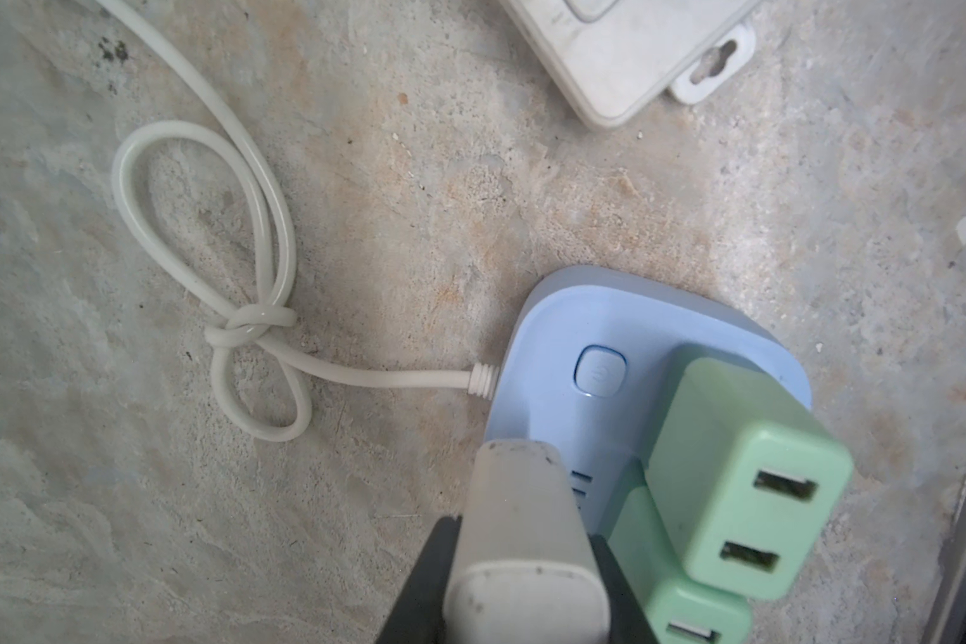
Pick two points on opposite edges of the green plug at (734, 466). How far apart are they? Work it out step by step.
Actual span ≈ 4.6 cm
Edges: (682, 565), (779, 384)
Apparent span = √((779 − 682)² + (565 − 384)²) = 205 px
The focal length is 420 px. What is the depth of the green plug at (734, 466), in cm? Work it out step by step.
Depth = focal length × actual span / apparent span = 420 × 4.6 / 205 = 9.4 cm
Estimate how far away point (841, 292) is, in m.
0.149
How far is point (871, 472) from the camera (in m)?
0.166
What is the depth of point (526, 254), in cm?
15.7
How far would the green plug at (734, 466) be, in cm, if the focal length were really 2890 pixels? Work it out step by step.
Depth = focal length × actual span / apparent span = 2890 × 4.6 / 205 = 64.8 cm
